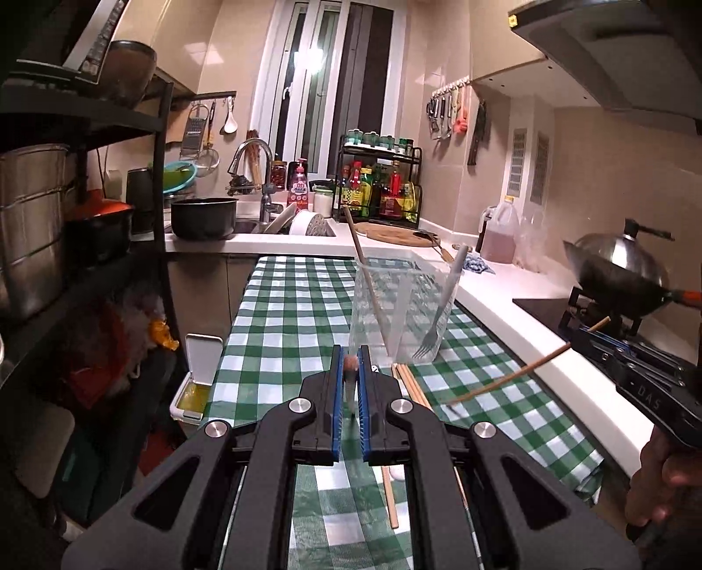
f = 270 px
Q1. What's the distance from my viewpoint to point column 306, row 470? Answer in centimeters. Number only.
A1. 21.5

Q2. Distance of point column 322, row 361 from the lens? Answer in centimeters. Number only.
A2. 38.1

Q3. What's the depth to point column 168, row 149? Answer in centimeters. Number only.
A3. 101.7

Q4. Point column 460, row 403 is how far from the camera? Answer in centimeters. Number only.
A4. 31.9

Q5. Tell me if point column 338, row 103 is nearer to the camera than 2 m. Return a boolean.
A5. true

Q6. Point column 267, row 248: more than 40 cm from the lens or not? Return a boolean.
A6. true

